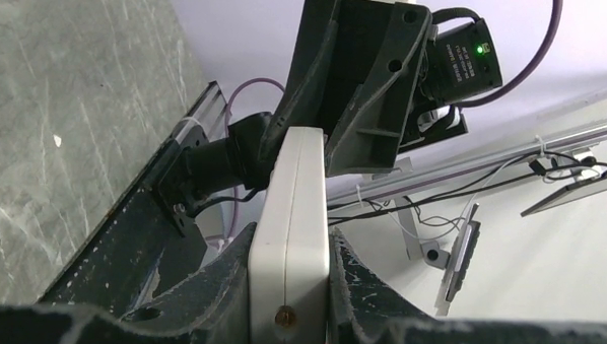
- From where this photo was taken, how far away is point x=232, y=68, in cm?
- 79cm
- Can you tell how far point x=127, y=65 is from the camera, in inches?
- 20in
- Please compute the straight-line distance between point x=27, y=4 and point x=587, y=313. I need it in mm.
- 1397mm
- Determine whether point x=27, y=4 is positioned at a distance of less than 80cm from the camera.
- yep
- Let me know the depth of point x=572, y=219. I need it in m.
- 1.04m
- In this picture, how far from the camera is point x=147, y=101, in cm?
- 52cm
